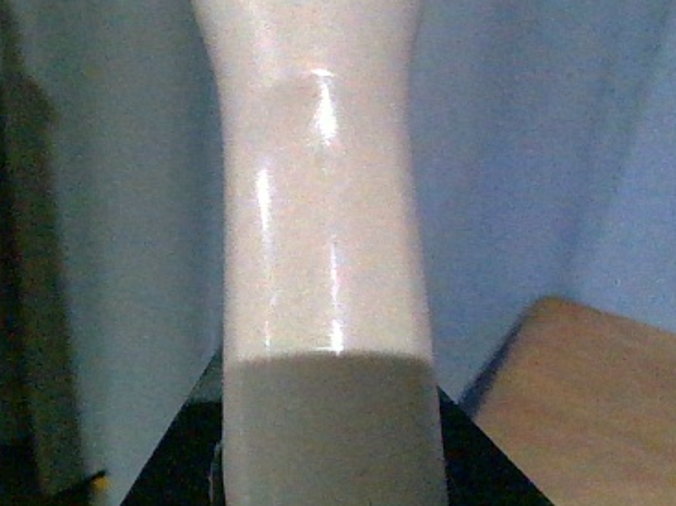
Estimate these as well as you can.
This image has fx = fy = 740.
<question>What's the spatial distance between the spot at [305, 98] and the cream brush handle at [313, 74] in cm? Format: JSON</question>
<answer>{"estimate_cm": 0.3}</answer>
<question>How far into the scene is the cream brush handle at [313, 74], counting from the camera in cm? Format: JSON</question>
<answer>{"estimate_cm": 8.3}</answer>
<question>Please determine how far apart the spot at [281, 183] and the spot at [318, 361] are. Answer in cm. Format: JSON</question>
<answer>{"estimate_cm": 2.0}</answer>
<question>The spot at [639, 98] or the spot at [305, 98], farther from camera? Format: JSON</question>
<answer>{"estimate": "spot at [639, 98]"}</answer>
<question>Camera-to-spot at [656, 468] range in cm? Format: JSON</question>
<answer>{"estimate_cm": 50.8}</answer>
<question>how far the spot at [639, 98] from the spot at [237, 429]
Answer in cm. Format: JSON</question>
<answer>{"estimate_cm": 55.4}</answer>
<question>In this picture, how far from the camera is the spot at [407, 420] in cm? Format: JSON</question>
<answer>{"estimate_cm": 7.4}</answer>
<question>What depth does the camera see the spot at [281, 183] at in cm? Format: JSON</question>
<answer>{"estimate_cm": 8.0}</answer>
